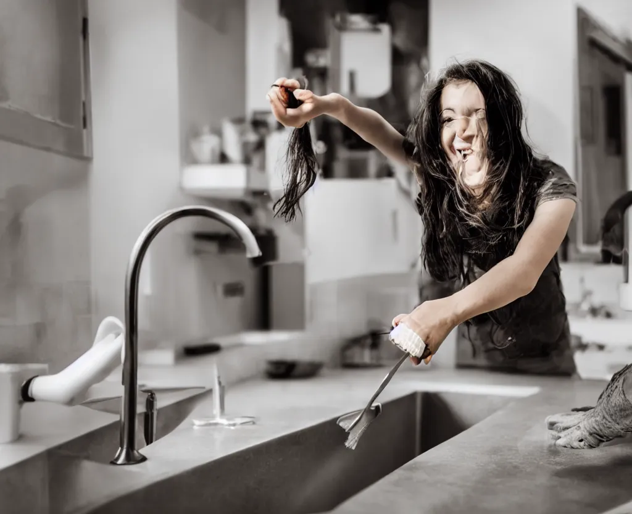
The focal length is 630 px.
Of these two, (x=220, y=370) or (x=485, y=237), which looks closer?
(x=485, y=237)

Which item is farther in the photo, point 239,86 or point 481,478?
point 239,86

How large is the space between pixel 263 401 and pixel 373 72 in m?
0.76

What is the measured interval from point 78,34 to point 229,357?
0.71 m

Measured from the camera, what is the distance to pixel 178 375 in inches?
48.2

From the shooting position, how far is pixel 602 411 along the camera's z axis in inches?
34.2

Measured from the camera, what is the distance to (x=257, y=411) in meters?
1.17

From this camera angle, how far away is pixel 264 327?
1.46 meters

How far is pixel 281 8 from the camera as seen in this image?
1.44 metres

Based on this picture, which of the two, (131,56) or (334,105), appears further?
(131,56)

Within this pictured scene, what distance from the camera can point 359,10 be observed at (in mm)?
1421

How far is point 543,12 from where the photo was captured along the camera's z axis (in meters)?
1.29

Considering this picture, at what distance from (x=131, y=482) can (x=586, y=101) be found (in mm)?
1106

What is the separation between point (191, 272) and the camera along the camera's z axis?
1.30 meters

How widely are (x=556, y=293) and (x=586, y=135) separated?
0.37 metres

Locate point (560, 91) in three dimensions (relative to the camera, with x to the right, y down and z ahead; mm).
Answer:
(500, -339, 1285)

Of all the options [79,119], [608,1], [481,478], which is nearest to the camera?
[481,478]

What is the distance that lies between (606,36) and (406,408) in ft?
2.81

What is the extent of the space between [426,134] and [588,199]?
22.6 inches

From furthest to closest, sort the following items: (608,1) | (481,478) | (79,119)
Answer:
(608,1), (79,119), (481,478)

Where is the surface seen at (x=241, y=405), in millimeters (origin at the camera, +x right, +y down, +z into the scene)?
(-144, 288, 1217)

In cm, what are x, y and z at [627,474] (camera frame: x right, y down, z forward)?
(40, 28, 81)

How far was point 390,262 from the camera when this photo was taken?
1443 millimetres
